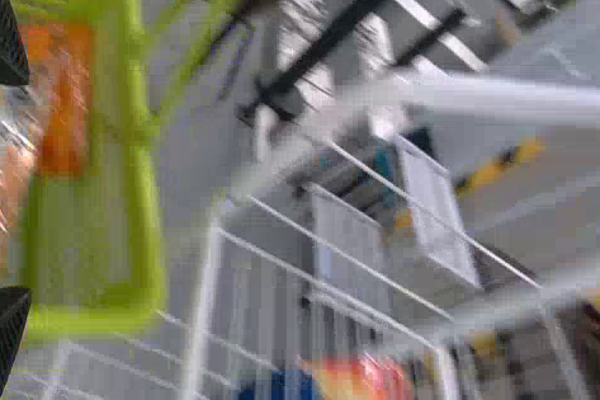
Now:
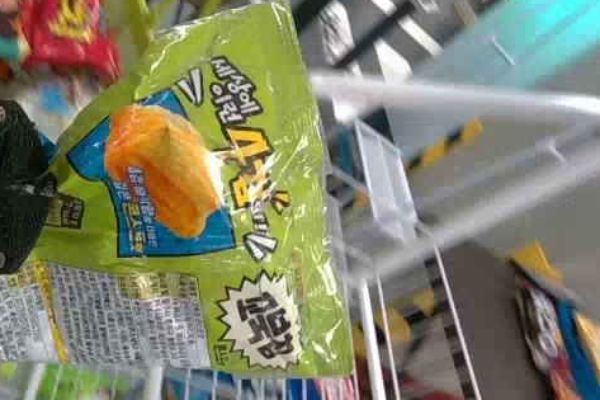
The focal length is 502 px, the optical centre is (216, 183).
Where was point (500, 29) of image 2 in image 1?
[560, 42]
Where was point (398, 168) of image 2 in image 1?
[445, 189]
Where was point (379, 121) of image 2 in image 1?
[421, 140]
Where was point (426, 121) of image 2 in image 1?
[476, 140]
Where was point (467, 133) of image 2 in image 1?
[523, 154]
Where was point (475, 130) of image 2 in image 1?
[532, 150]
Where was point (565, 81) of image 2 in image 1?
out of view
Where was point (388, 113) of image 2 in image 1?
[432, 132]
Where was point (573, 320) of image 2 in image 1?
out of view
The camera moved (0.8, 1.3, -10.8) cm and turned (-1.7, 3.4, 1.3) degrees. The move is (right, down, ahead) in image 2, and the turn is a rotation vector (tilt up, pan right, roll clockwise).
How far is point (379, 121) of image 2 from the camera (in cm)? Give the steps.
In image 1: (421, 140)
Lens distortion: small
Corrected for the turn = (421, 140) rotated by (1.7, -3.4, -1.3) degrees = (386, 122)
Disparity in x = 386 - 379 = 7 px, too small to triangulate
Estimated depth ≈ 247.5 cm
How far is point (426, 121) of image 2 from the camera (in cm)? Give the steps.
In image 1: (476, 140)
Lens distortion: small
Corrected for the turn = (476, 140) rotated by (1.7, -3.4, -1.3) degrees = (439, 121)
Disparity in x = 439 - 426 = 13 px
Pixels from centre = 439 - 216 = 223 px
Depth = (focal length · move right - pixels from centre · move ahead) / disparity = (502 · 0.8 - 223 · (-10.8)) / 13 = (401.6 - (-2408.4)) / 13 = 2810 / 13 = 216.2 cm
